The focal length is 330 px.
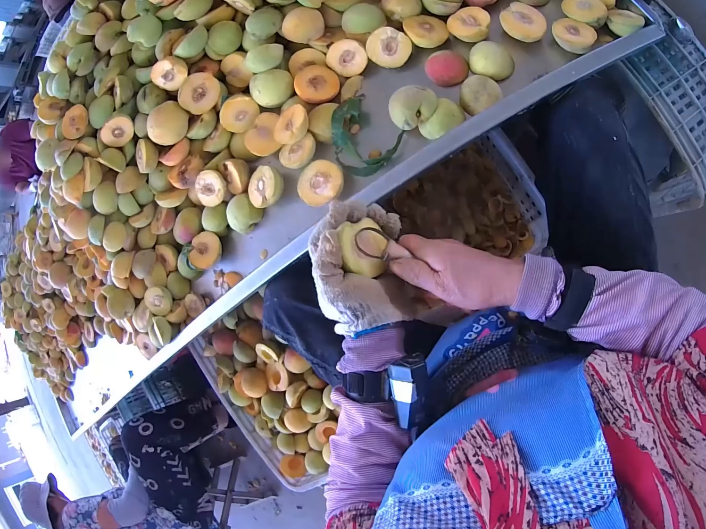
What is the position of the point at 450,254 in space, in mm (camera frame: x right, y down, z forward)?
(83, -9, 271)

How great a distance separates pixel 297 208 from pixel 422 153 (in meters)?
0.202

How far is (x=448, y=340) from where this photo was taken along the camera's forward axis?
0.372m

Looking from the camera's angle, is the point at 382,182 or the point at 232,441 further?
the point at 232,441

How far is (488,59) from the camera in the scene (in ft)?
1.048

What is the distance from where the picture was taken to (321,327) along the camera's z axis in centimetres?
39.3

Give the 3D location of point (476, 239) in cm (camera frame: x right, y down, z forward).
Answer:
(23.9, -5.1, 60.3)

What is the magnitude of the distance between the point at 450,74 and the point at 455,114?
7.6 cm

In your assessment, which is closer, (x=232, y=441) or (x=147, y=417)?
(x=147, y=417)

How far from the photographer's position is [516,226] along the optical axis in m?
0.587

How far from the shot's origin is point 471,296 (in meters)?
0.262

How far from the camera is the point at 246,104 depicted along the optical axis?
42.2 centimetres

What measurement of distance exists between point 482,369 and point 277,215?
34.9 centimetres

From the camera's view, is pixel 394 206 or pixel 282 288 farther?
pixel 394 206

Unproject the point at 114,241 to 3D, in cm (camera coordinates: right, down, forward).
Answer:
(-44.9, -5.0, 49.2)

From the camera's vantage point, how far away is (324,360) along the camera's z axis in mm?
390

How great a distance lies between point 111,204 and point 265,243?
0.318m

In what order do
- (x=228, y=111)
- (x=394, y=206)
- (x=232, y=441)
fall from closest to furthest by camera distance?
(x=228, y=111)
(x=394, y=206)
(x=232, y=441)

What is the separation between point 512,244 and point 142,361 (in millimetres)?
826

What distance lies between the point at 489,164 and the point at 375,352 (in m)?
0.484

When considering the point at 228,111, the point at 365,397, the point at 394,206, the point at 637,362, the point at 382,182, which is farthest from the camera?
the point at 394,206

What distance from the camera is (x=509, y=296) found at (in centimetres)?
25.2

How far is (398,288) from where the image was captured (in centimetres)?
32.6
